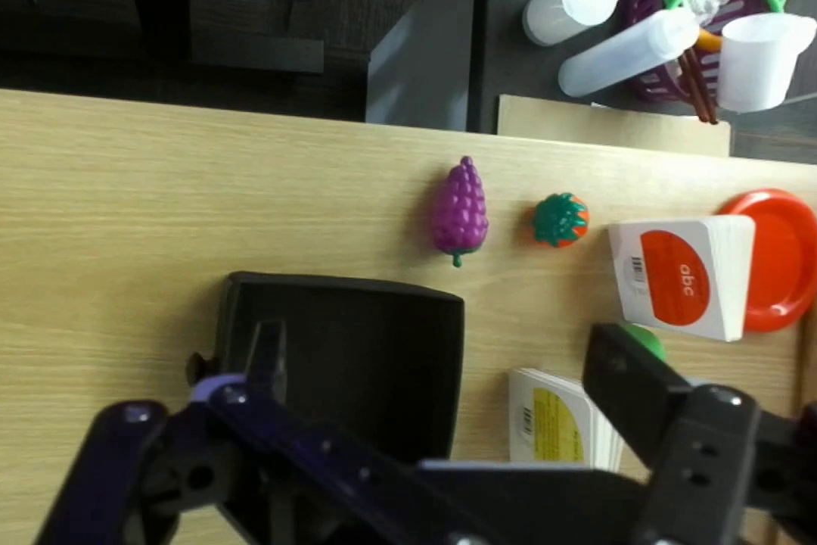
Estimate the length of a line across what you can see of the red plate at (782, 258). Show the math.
Physical size ≈ 13.9 cm
Opposite edges: (762, 189), (793, 323)
Apparent size = √((793 − 762)² + (323 − 189)²) = 138 px
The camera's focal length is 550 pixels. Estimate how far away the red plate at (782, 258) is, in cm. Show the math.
Distance = focal length × physical size / apparent size = 550 × 13.9 / 138 = 55.4 cm
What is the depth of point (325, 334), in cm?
43.3
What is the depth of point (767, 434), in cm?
11.1
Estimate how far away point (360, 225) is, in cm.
44.4
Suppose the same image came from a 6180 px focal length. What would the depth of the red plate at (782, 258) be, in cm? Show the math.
Distance = focal length × physical size / apparent size = 6180 × 13.9 / 138 = 622.5 cm
